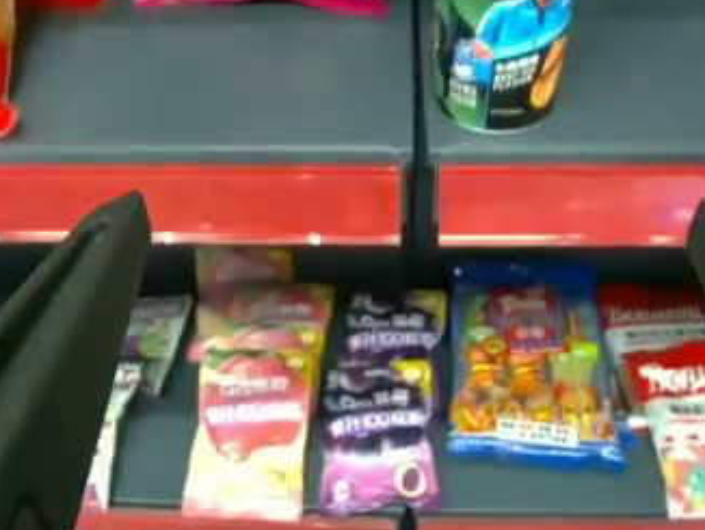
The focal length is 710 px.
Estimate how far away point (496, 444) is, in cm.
66.6
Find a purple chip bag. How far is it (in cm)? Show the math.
Pixel: (379, 383)
Opposite edges: (323, 400), (433, 404)
Apparent span = sqrt((433 - 323)^2 + (404 - 400)^2) = 110 px
Real span ≈ 11.2 cm
Depth = focal length * real span / apparent span = 710 * 11.2 / 110 = 72.3 cm
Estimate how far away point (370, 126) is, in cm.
36.9
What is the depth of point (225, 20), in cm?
46.3
